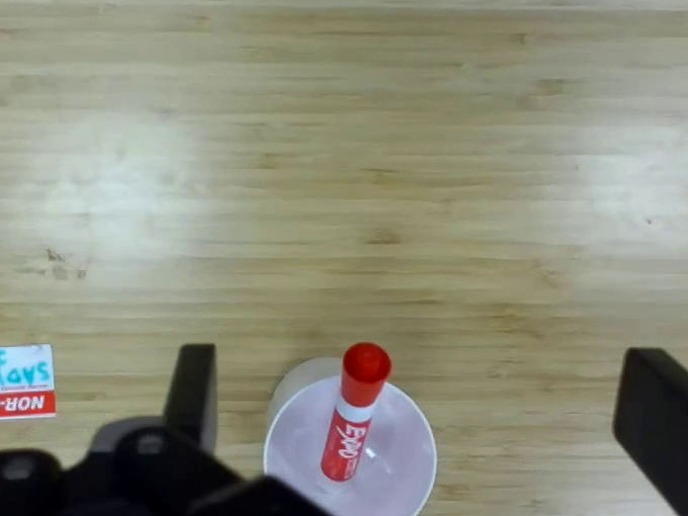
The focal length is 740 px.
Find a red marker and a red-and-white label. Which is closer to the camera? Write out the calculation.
Red marker: at (366, 362), depth ≈ 27.5 cm
Red-and-white label: at (2, 372), depth ≈ 39.1 cm
Compare the depths: 27.5 < 39.1
Closer: red marker
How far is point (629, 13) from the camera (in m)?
0.390
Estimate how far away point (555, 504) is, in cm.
41.0
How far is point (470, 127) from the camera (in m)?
0.394
